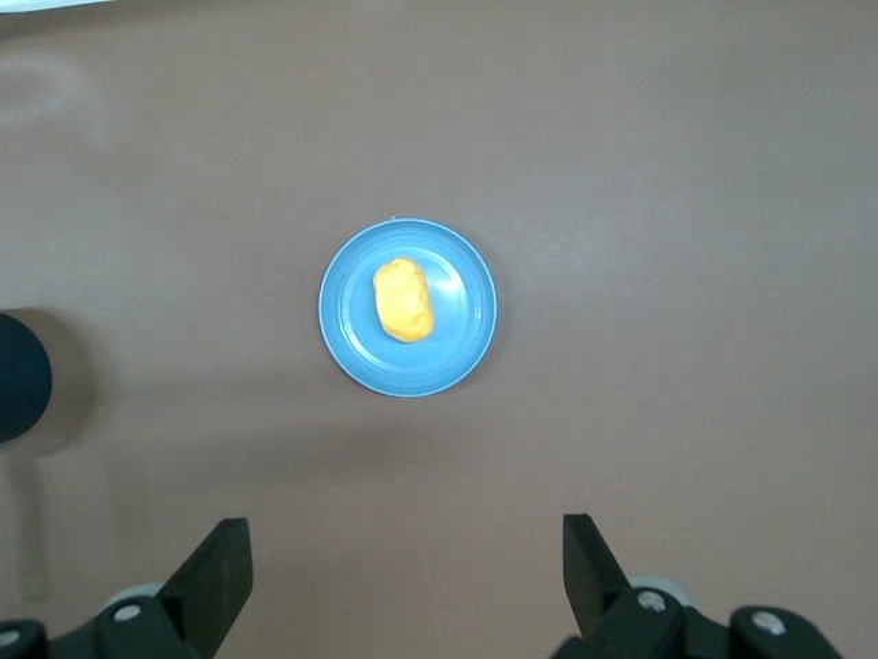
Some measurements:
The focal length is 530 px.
Which way is the blue plate at pixel (x=386, y=364) from the fingertips, left or right, and how far?
left 48 mm
Tell me the horizontal and vertical moves to align the end effector with the yellow potato at pixel (x=401, y=282).
left 28 mm, up 65 mm
gripper pushed 330 mm where it points... still short of the blue plate at pixel (x=386, y=364)?
yes
How far forward must the end effector still travel before its fingertips draw level with the yellow potato at pixel (x=401, y=282)?
401 mm
